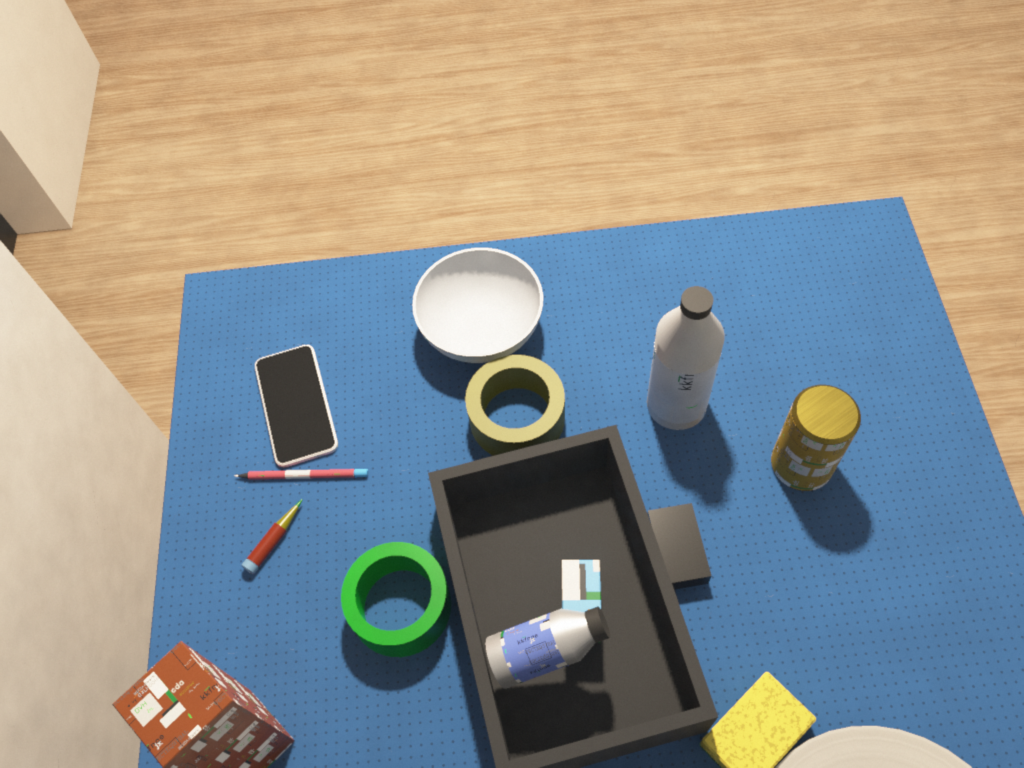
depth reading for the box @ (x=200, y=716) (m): 0.751
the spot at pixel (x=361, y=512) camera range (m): 1.037
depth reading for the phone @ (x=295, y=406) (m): 1.097
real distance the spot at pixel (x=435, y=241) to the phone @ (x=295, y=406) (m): 0.992
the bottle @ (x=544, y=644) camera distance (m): 0.858
